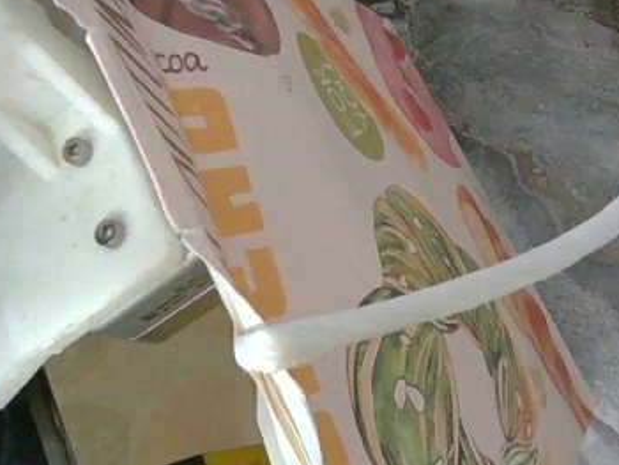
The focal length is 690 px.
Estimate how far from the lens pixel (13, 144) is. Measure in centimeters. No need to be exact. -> 14 centimeters.
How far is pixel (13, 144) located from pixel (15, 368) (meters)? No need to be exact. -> 0.05 meters.
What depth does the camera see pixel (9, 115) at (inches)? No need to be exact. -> 5 inches.
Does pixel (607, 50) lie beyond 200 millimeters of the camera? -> Yes.
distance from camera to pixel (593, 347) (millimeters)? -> 331 millimeters.
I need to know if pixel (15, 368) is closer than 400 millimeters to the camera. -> Yes.
